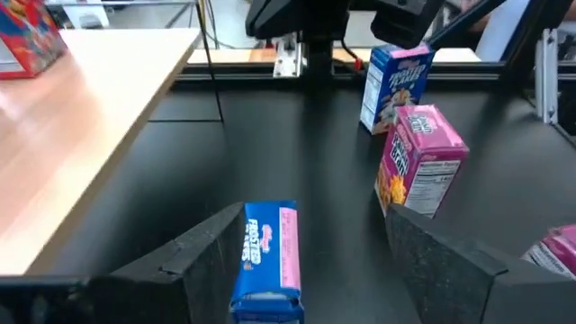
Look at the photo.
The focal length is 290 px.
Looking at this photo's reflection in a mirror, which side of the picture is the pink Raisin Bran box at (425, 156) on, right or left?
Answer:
left
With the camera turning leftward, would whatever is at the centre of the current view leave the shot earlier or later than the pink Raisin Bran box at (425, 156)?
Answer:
later
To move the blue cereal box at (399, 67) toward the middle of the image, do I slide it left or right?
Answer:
left
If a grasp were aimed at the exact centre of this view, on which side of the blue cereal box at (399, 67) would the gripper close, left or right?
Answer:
left
